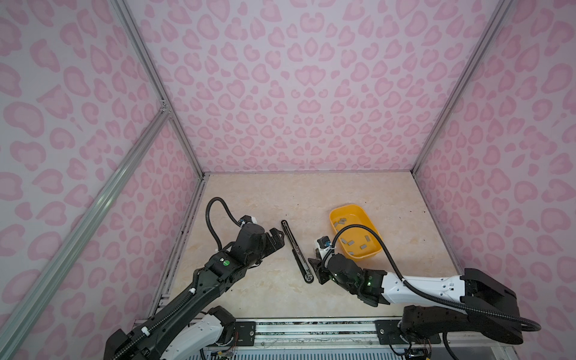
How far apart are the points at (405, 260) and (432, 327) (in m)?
0.352
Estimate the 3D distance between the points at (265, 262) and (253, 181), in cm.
46.3
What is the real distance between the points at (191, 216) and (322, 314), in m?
0.737
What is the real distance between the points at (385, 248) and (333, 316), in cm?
34.7
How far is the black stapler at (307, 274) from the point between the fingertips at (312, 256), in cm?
9.4
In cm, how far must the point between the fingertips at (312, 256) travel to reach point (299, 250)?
12.9
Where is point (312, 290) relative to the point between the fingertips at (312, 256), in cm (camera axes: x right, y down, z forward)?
0.0, 13.7, 3.5
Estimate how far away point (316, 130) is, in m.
1.078
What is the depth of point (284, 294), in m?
0.833
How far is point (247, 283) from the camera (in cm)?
85.9
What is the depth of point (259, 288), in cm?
84.5
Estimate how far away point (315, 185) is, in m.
1.186
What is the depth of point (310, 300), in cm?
82.0
